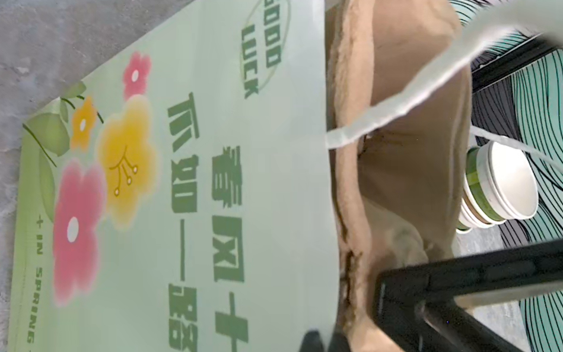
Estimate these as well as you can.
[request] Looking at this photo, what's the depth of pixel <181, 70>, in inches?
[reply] 6.0
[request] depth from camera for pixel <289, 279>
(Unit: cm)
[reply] 10.5
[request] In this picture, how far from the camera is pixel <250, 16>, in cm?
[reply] 12.2
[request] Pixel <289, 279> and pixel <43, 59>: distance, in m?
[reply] 0.341
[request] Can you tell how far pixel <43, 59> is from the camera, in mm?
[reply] 352
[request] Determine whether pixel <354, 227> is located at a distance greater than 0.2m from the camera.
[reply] no
